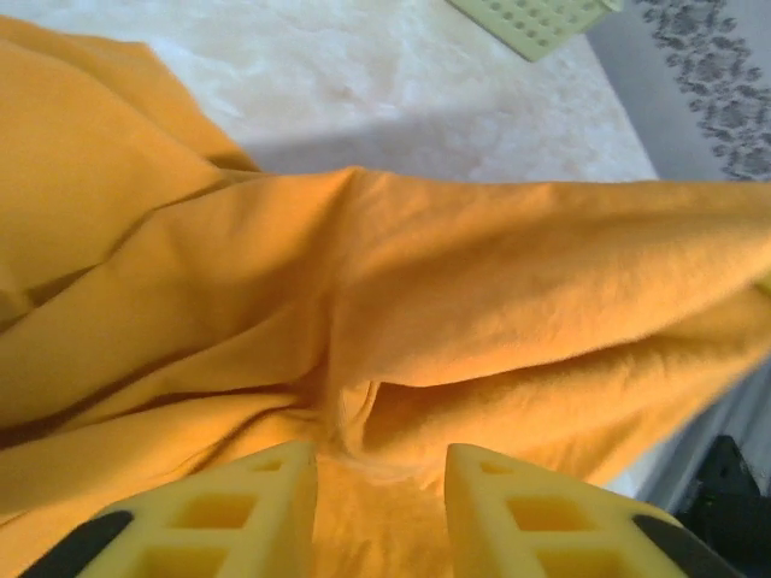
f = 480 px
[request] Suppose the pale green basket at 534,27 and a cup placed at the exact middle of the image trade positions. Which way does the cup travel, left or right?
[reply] right
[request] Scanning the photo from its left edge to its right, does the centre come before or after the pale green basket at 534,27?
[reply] before
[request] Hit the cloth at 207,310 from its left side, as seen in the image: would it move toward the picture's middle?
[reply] yes
